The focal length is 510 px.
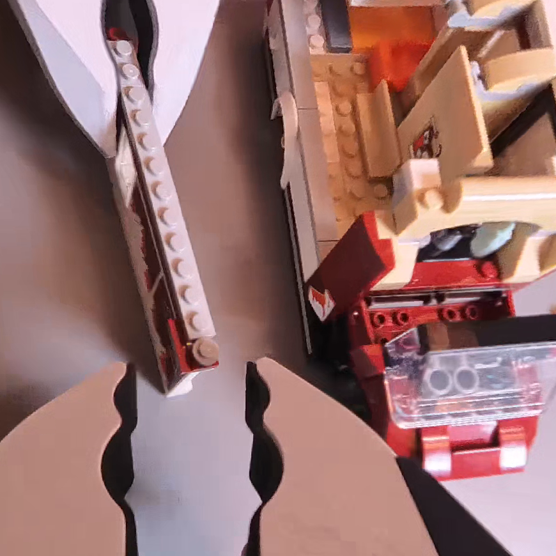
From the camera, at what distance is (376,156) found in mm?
202

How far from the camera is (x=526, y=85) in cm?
17.1

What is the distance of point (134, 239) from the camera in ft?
0.58

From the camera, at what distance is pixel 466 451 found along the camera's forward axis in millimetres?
150

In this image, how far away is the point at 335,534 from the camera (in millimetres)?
74

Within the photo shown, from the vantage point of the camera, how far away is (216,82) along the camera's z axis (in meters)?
0.23

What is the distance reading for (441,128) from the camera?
175mm

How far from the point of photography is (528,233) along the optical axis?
0.16 m

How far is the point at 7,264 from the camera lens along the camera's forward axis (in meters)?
0.17
